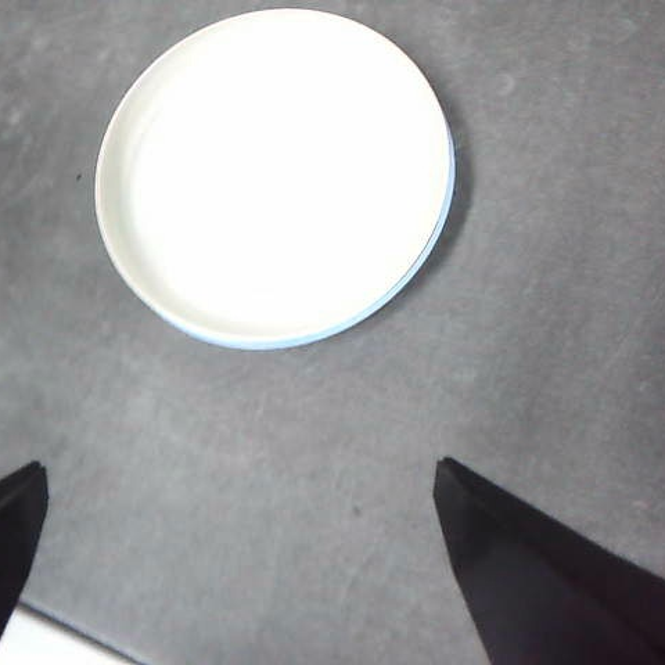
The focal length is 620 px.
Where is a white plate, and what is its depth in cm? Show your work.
Position in the image: (272, 173)
Endpoints: (147, 305), (401, 52)
Size in the image = sqrt((401 - 147)**2 + (305 - 52)**2) = 359 px
Physical size ~ 20.7 cm
Depth = focal length * physical size / size in the image = 620 * 20.7 / 359 = 35.7 cm
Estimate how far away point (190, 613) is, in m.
0.326
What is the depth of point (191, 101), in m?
0.407
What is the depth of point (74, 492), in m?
0.362
